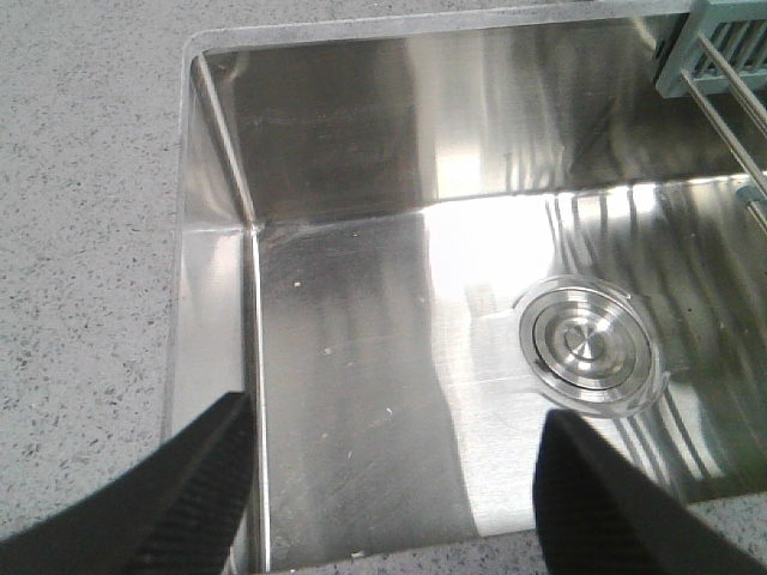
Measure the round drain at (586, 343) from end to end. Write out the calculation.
Real size ≈ 11.5 cm
Edges: (520, 332), (656, 355)
Size in pixels = √((656 − 520)² + (355 − 332)²) = 138 px
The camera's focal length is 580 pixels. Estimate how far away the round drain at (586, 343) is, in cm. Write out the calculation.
Distance from the camera = focal length × real size ÷ size in pixels = 580 × 11.5 ÷ 138 = 48.3 cm
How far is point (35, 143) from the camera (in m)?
0.337
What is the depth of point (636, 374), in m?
0.492
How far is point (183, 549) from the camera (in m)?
0.079
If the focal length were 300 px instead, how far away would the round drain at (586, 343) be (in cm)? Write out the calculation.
Distance from the camera = focal length × real size ÷ size in pixels = 300 × 11.5 ÷ 138 = 25.0 cm
